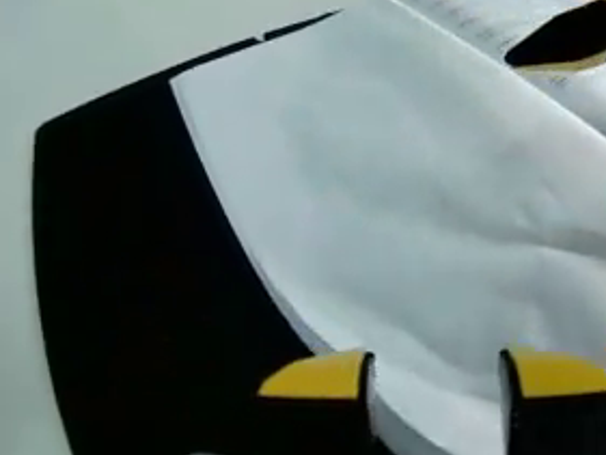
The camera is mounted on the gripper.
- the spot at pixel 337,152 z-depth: 9.1 in
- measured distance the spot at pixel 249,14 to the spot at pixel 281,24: 1.6 in
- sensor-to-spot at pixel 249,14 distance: 13.9 in
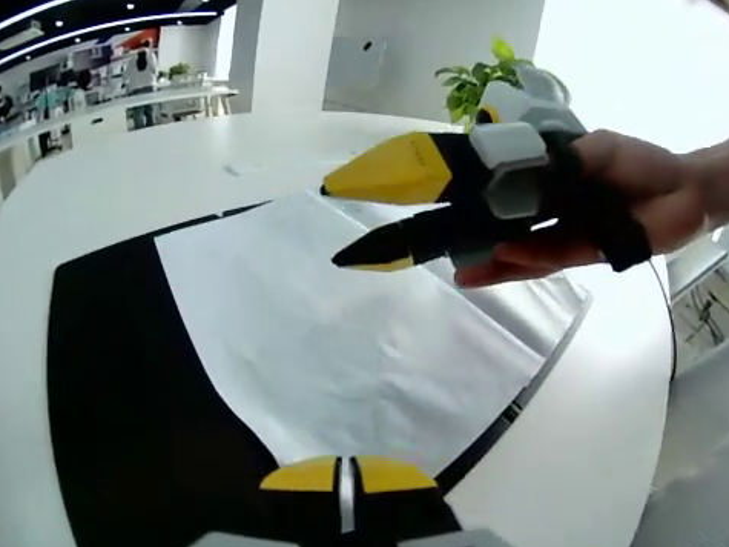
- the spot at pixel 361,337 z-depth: 7.9 in
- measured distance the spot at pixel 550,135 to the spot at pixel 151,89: 184.5 in
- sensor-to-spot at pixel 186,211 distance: 12.2 in
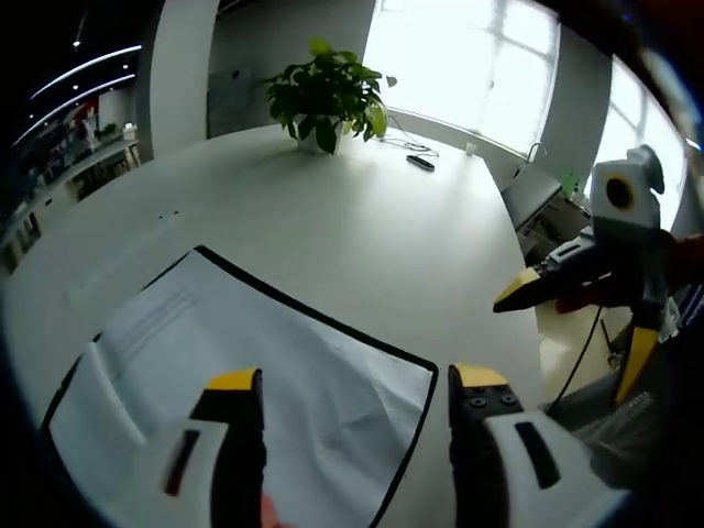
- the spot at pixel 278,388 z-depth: 5.8 in
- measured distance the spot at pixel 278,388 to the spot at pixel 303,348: 1.6 in
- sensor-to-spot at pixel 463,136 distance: 66.2 in
